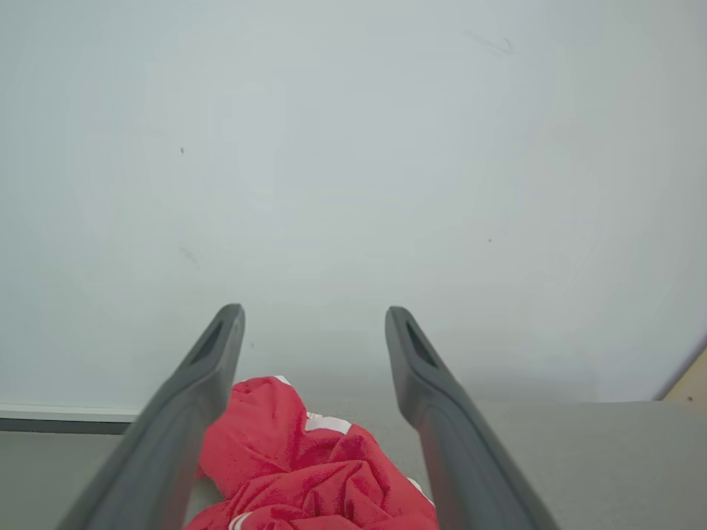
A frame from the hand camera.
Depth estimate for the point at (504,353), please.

around 0.77 meters

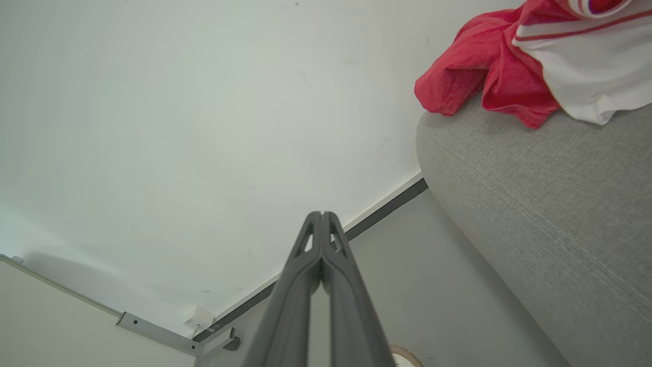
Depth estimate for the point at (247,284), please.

around 0.95 meters

